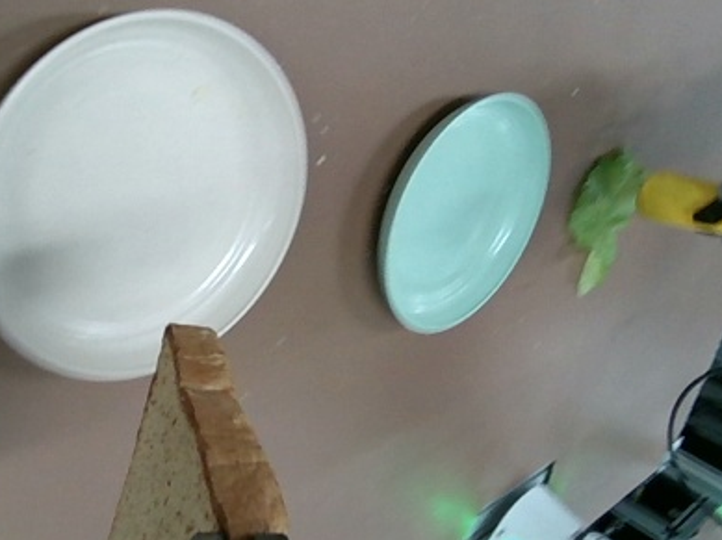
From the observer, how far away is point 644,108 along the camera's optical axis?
2.662 ft

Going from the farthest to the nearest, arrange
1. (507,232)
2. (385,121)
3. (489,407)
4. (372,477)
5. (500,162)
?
(489,407) → (372,477) → (507,232) → (500,162) → (385,121)

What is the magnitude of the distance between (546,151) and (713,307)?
88.2cm

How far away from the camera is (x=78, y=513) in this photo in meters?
0.447

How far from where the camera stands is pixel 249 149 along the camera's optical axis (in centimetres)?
42.0

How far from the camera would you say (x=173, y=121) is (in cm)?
37.9

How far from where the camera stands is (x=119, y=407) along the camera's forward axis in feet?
1.435

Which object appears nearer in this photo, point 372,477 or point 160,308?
point 160,308

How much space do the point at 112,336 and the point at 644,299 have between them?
0.864 meters

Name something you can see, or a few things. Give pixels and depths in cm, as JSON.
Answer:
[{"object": "beige plate", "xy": [132, 190], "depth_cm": 37.7}, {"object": "slice", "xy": [193, 474], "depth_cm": 16.8}]

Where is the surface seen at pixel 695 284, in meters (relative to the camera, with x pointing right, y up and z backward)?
(0.534, -0.026, -1.220)

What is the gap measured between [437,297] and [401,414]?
0.137 m

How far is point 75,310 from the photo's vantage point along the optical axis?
1.231 feet

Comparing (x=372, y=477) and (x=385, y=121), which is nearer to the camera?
(x=385, y=121)

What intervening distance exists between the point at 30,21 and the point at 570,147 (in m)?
0.541

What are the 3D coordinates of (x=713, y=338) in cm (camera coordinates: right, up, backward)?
(67.9, -13.6, -146.6)

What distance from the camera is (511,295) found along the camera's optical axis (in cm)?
76.5

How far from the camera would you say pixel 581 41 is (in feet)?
2.172
